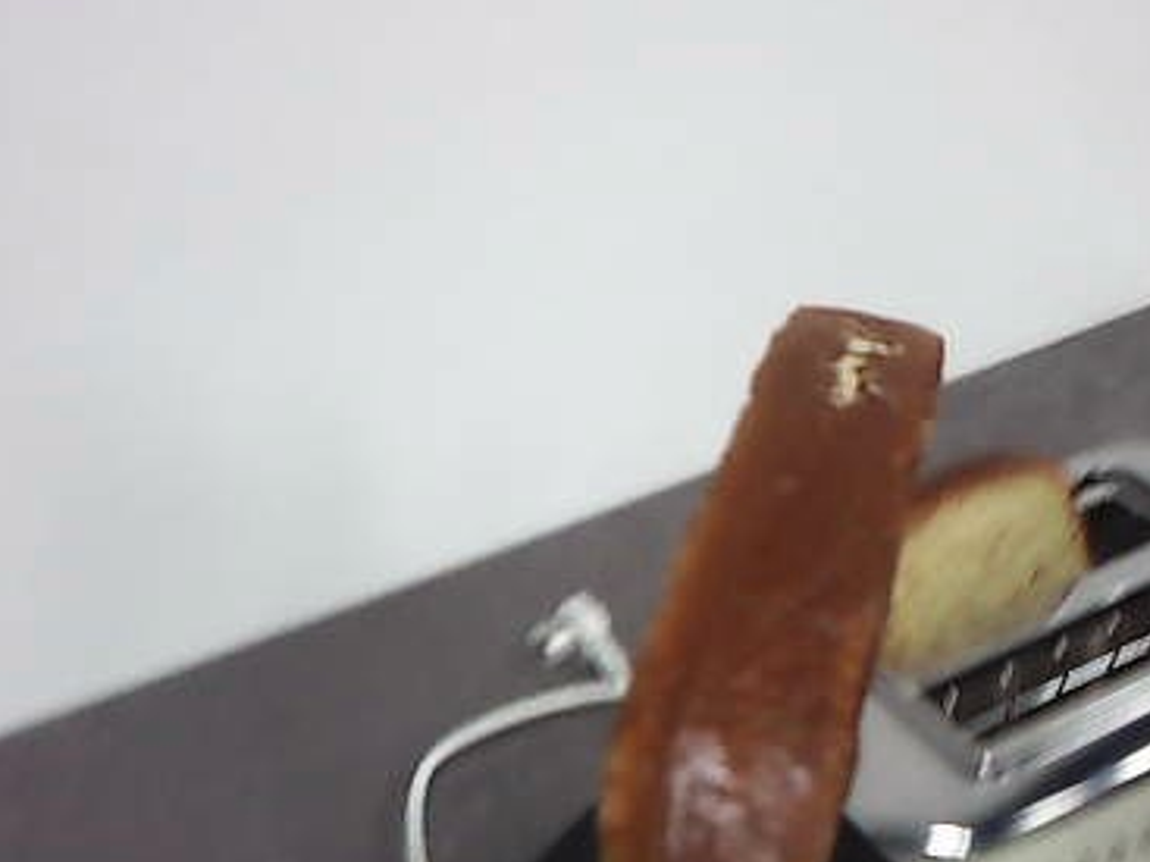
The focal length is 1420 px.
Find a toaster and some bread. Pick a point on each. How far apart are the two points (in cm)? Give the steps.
Toaster: at (1129, 788), depth ≈ 45.1 cm
Bread: at (994, 550), depth ≈ 52.9 cm
Gap in the image plane ≈ 7.8 cm
Depth gap = 52.9 − 45.1 = 7.8 cm
Distance = √(gap in the image plane² + depth gap²) = √(7.8² + 7.8²) = 11.0 cm
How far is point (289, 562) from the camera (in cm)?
84.5
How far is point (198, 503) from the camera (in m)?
0.799
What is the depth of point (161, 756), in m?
0.776
